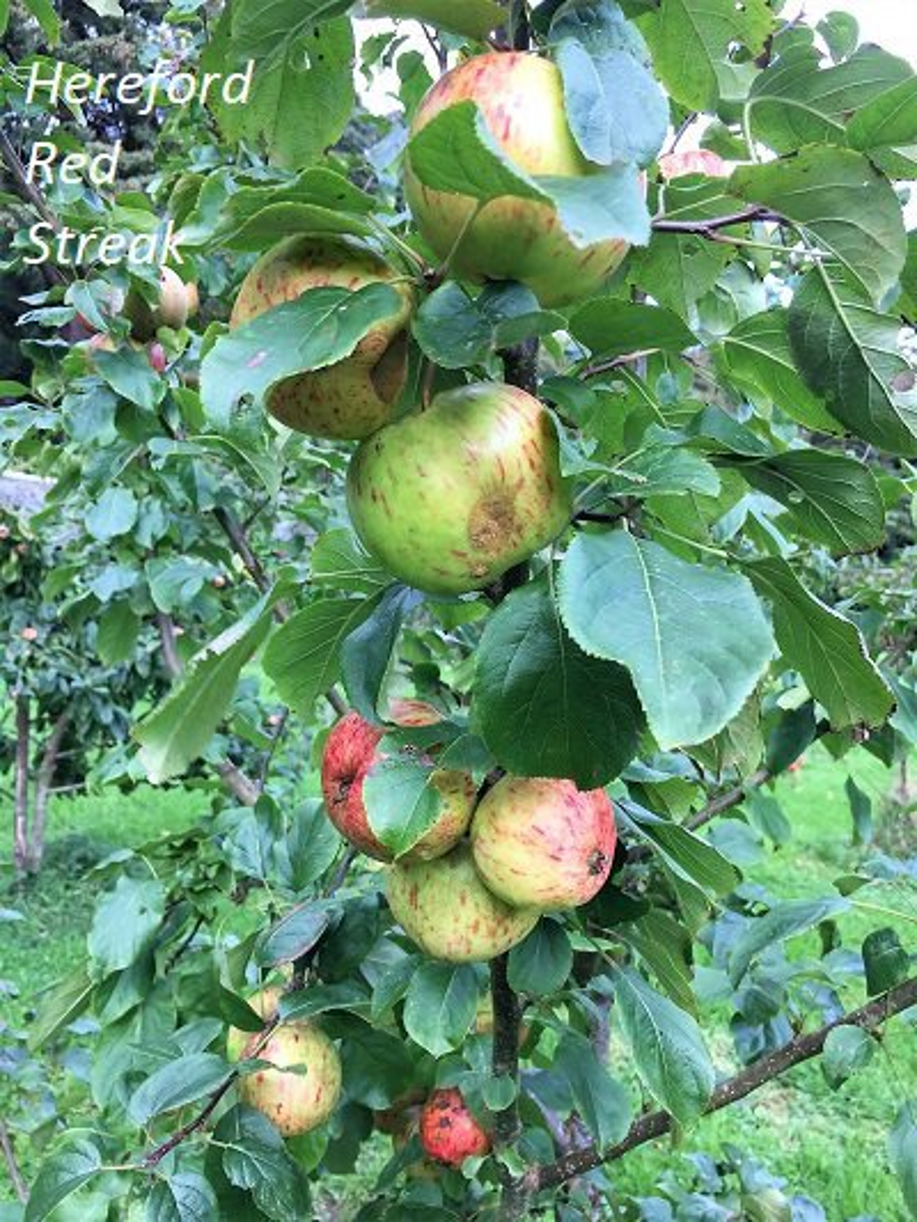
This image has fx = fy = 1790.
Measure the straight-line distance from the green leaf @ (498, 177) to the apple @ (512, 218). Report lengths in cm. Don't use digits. four centimetres
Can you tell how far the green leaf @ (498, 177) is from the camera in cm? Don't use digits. forty-eight centimetres
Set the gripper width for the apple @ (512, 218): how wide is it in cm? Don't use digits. seven centimetres
